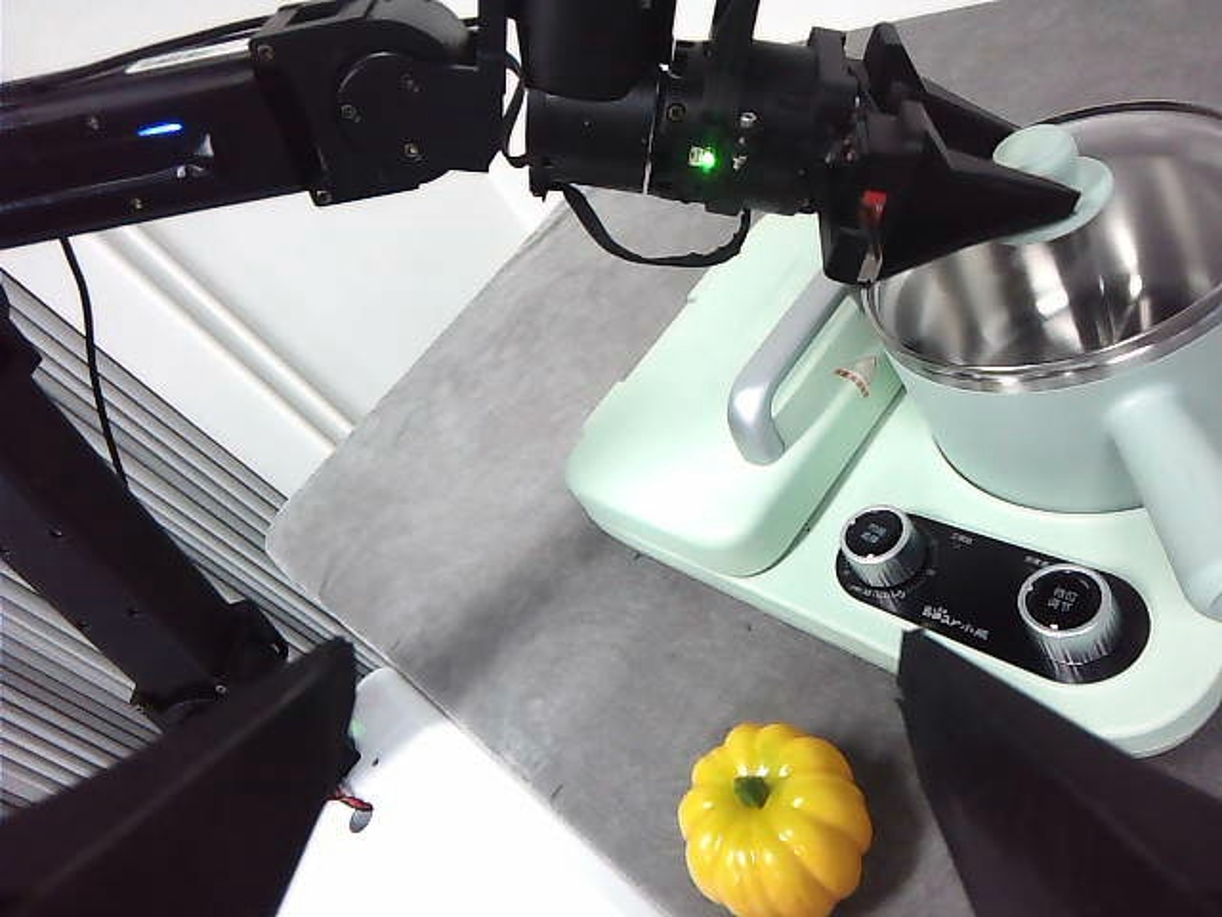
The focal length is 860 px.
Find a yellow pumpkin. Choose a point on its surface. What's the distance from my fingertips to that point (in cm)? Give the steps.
Where the fingertips would meet: pixel (633, 662), depth: about 12.3 cm
Yellow pumpkin: pixel (774, 820), depth: about 35.3 cm
Ahead = object depth - fingertip depth = 35.3 - 12.3 = 23.0 cm
Right of the fingertips: about 5.9 cm
Down from the fingertips: about 11.9 cm
Total distance = sqrt(ahead^2 + right^2 + down^2) = sqrt(23.0^2 + 5.9^2 + 11.9^2) = 26.6 cm
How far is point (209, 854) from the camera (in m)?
0.087
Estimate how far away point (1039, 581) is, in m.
0.336
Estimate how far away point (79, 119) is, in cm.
29.8
